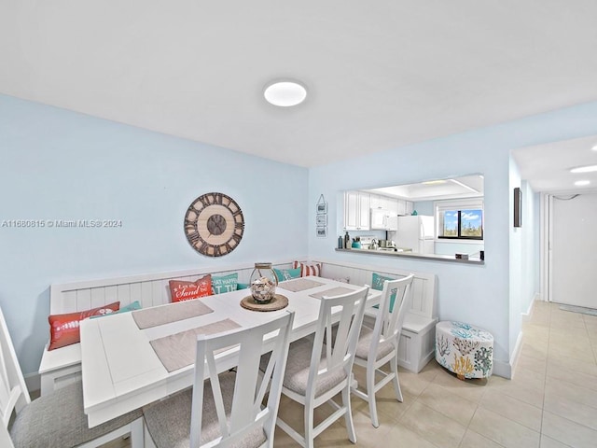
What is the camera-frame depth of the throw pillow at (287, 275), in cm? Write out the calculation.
Edge pixels: (274, 271), (300, 271)
Physical size across the line of sight ≈ 36.6 cm
Size in the image = 300 - 274 = 26 px
Focal length ≈ 240 px
Depth = focal length × physical size / size in the image = 240 × 36.6 / 26 = 337.8 cm
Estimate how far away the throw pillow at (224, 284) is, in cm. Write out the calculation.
Edge pixels: (211, 283), (238, 283)
Physical size across the line of sight ≈ 31.0 cm
Size in the image = 238 - 211 = 27 px
Depth = focal length × physical size / size in the image = 240 × 31.0 / 27 = 275.6 cm
